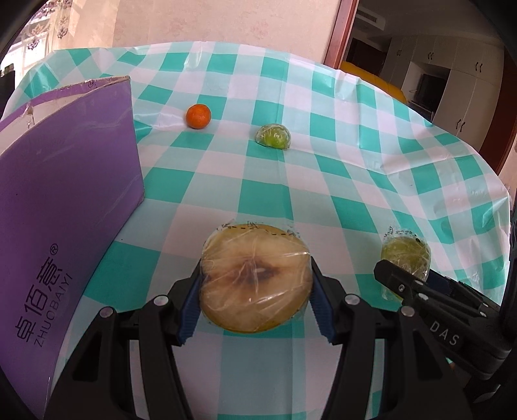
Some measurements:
Find the true width of the green fruit located at (275, 136).
Answer: 5.3 cm
Measure the straight-line distance from the orange located at (198, 115) to the green fruit located at (275, 136).
Answer: 13.2 cm
distance from camera to the orange located at (198, 115)?
Answer: 29.1 cm
